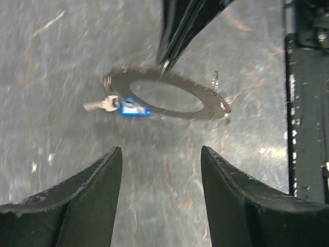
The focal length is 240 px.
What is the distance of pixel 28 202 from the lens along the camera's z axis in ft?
0.238

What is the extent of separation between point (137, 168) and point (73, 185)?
24.6 cm

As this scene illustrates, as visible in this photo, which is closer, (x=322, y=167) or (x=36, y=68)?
(x=322, y=167)

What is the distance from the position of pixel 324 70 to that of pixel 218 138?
20.8 centimetres

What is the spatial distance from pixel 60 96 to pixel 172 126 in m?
0.172

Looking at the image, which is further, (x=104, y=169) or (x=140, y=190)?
(x=140, y=190)

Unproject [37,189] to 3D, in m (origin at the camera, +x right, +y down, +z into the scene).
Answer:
(-0.168, 0.088, 0.320)

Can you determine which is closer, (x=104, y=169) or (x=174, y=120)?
(x=104, y=169)

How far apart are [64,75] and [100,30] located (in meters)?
0.096

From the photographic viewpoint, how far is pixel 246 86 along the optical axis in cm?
37.1

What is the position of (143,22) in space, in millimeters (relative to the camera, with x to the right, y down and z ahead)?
(-35, -166, 398)

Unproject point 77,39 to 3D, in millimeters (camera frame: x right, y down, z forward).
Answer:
(-140, -134, 386)

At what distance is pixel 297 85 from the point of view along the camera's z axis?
37.3cm

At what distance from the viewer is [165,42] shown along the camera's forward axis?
177mm

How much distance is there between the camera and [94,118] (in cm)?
35.0

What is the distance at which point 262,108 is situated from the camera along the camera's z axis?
361mm

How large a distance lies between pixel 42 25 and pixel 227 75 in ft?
1.018

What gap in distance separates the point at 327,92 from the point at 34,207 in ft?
1.391

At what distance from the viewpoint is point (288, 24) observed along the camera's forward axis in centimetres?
40.7

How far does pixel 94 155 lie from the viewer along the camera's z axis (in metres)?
0.335

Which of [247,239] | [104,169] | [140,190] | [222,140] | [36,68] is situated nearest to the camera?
[247,239]

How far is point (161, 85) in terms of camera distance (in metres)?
0.368

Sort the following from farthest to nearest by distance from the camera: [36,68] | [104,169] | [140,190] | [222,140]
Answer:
[36,68], [222,140], [140,190], [104,169]
